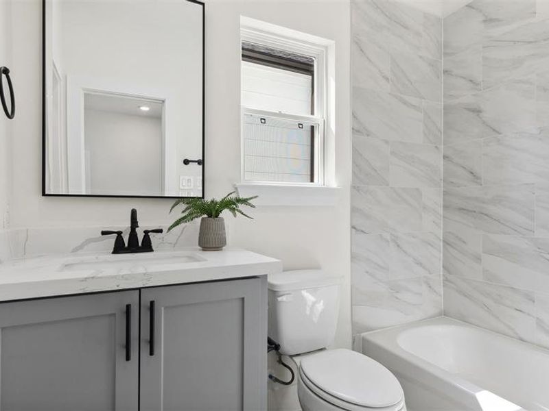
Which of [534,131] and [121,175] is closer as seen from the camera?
[121,175]

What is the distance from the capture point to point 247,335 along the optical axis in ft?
4.00

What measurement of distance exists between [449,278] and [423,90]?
127 centimetres

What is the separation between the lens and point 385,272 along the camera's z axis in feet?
7.27

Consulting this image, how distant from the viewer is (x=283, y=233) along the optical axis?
1921 millimetres

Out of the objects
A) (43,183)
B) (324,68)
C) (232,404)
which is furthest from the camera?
(324,68)

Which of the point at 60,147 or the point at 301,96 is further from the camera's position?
the point at 301,96

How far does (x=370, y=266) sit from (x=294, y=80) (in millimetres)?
1196

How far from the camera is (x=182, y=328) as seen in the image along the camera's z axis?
1126 mm

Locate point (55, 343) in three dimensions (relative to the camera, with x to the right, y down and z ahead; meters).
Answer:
(-0.58, 0.37, 0.99)

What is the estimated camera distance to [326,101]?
83.6 inches

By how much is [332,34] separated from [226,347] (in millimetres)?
1768

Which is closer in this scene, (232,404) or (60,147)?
(232,404)

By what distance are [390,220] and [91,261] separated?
5.43ft

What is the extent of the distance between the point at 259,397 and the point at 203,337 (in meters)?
0.31

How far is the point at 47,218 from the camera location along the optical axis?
4.85 feet

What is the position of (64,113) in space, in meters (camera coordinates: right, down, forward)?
(-0.86, -0.38, 1.51)

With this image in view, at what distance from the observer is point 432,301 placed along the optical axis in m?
2.42

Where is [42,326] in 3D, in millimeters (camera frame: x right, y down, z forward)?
(-613, 320, 976)

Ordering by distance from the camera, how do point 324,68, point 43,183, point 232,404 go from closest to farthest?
point 232,404, point 43,183, point 324,68

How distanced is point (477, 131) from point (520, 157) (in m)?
0.32

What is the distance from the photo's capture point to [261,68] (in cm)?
205

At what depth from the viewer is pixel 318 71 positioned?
7.08 feet
